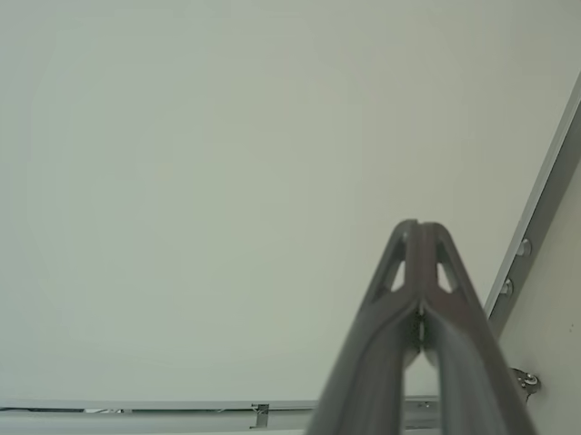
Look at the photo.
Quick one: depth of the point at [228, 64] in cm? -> Approx. 58.5 centimeters
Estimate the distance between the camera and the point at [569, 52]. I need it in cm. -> Approx. 51.1 centimeters
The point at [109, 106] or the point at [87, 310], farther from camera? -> The point at [87, 310]
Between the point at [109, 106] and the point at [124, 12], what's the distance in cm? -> Approx. 12.1 centimeters
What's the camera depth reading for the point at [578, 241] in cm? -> Approx. 63.4 centimeters
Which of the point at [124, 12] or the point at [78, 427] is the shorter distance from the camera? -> The point at [124, 12]
